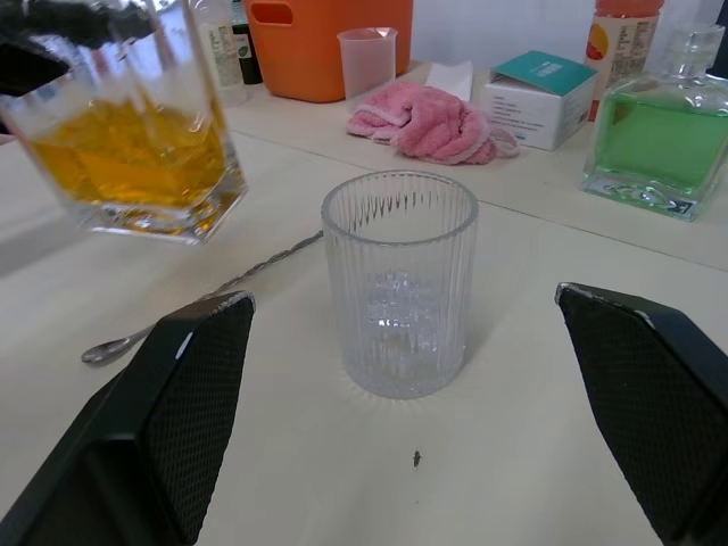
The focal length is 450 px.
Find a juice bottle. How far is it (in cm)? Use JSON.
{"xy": [626, 23], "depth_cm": 44.1}
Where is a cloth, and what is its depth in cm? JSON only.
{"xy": [425, 122], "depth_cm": 42.6}
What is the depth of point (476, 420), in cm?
20.7
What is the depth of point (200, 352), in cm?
7.1
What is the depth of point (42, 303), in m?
0.292
